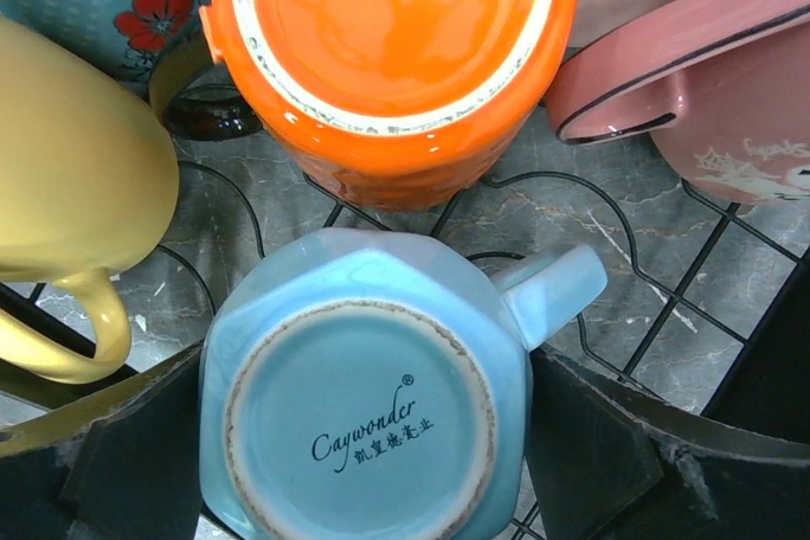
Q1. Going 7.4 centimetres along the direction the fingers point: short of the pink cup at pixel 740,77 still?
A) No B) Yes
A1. A) No

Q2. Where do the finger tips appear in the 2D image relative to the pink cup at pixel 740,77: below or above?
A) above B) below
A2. B) below

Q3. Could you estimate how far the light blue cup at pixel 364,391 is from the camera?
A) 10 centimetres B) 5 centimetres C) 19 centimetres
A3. A) 10 centimetres

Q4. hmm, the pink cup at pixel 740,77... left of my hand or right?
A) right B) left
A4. A) right

